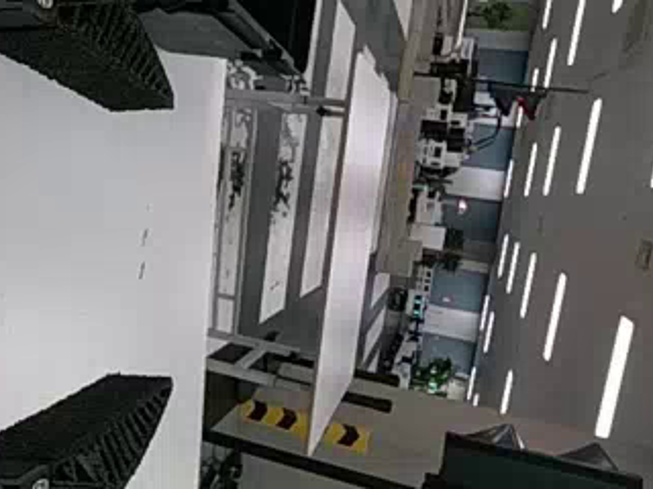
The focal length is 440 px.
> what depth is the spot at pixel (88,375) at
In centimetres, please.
about 42.5 centimetres
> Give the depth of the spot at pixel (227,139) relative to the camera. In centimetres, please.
about 200.6 centimetres
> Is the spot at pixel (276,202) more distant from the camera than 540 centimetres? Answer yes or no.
no
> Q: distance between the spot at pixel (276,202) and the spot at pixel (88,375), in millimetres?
about 2335 millimetres
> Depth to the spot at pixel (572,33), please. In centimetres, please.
about 804.8 centimetres
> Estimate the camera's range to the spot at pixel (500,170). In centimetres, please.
about 1262.9 centimetres
